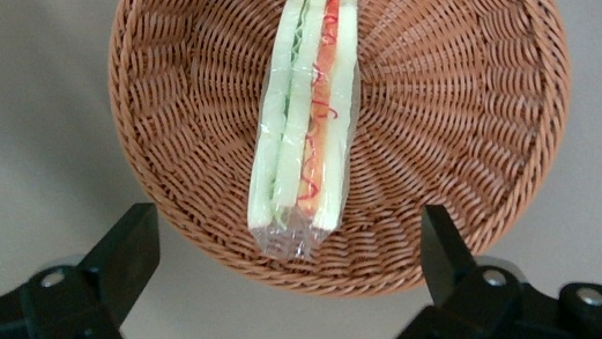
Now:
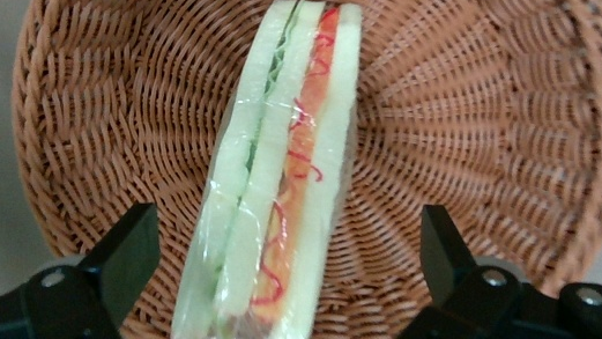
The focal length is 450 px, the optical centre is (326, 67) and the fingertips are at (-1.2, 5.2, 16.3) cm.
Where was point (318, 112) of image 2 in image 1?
[330, 71]
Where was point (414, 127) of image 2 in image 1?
[408, 79]
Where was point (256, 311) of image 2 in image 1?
[302, 204]
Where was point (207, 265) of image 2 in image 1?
[266, 178]
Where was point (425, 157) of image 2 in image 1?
[420, 102]
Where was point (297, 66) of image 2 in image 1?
[312, 40]
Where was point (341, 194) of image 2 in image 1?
[352, 126]
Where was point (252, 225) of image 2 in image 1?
[292, 150]
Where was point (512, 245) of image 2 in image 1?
[494, 161]
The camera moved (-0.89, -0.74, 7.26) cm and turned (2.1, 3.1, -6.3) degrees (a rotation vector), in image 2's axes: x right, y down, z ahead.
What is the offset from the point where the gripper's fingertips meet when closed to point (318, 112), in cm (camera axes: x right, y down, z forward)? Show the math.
Match in image 1: (330, 71)
Lens distortion: small
With the camera's turn undone = (330, 71) rotated by (-2.1, -3.1, 6.3) degrees = (304, 87)
Disparity in y = 87 - 112 = -25 px
Pixels from centre = 87 - 67 = 20 px
Depth = (focal length × move down - pixels from centre × move ahead) / disparity = (450 × (-0.74) - 20 × 7.26) / (-25) = (-333 - 145.2) / (-25) = -478.2 / (-25) = 19.1 cm
Right of the camera = (x - centre x) × depth / focal length = (318 - 326) × 19.1 / 450 = -0.3 cm
Down from the camera = (y - centre y) × depth / focal length = (112 - 67) × 19.1 / 450 = 1.9 cm
From the fingertips = (right, down, depth) - fingertips = (-0.3, 1.9, 19.1) - (-1.2, 5.2, 16.3) = (0.9, -3.3, 2.8) cm
Would closing now pinch that exact spot? no
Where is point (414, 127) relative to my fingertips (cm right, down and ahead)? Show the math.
Match in image 1: (408, 79)
Lens distortion: small
With the camera's turn undone = (408, 79) rotated by (-2.1, -3.1, 6.3) degrees = (381, 103)
Disparity in x = 381 - 414 = -33 px
Pixels from centre = 381 - 326 = 55 px
Depth = (focal length × move right - pixels from centre × move ahead) / disparity = (450 × (-0.89) - 55 × 7.26) / (-33) = (-400.5 - 399.3) / (-33) = -799.8 / (-33) = 24.2 cm
Right of the camera = (x - centre x) × depth / focal length = (414 - 326) × 24.2 / 450 = 4.7 cm
Down from the camera = (y - centre y) × depth / focal length = (127 - 67) × 24.2 / 450 = 3.2 cm
From the fingertips = (right, down, depth) - fingertips = (4.7, 3.2, 24.2) - (-1.2, 5.2, 16.3) = (5.9, -2.0, 7.9) cm
Would closing now pinch that exact spot? no
